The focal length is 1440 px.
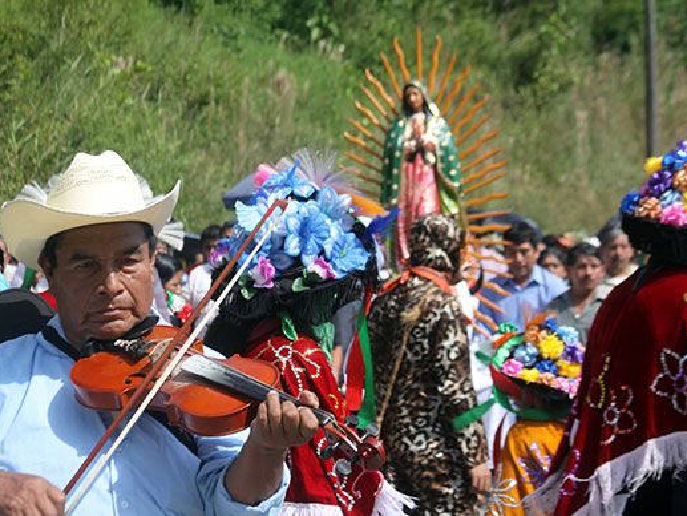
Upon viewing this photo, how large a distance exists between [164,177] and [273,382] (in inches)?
421

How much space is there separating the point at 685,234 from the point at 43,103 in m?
9.09

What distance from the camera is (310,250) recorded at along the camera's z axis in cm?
501

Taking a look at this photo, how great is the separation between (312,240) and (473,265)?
5.49 m

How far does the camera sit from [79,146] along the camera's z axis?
13044 millimetres

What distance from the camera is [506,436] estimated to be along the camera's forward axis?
6438 mm

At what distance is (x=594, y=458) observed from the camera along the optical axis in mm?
5171

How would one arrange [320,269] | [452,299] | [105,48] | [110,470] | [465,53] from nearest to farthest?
[110,470] < [320,269] < [452,299] < [105,48] < [465,53]

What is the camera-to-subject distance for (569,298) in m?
8.78

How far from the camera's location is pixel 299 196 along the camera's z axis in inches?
206

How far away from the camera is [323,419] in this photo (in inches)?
127

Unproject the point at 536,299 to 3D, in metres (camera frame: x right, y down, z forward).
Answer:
(1.36, 0.30, 10.17)

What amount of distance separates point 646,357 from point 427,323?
1566 millimetres

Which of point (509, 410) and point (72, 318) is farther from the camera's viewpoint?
point (509, 410)

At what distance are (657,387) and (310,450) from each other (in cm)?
124

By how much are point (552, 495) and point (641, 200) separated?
1.15m

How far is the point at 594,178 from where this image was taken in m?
25.2

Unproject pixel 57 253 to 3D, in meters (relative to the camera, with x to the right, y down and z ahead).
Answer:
(-0.71, -0.01, 3.58)

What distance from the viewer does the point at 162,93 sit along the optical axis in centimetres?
1590

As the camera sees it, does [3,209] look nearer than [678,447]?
Yes

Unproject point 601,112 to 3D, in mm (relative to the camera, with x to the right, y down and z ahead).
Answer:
(4813, -2716, 26804)

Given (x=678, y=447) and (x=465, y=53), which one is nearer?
(x=678, y=447)

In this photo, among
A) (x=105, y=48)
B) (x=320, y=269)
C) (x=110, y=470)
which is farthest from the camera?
(x=105, y=48)
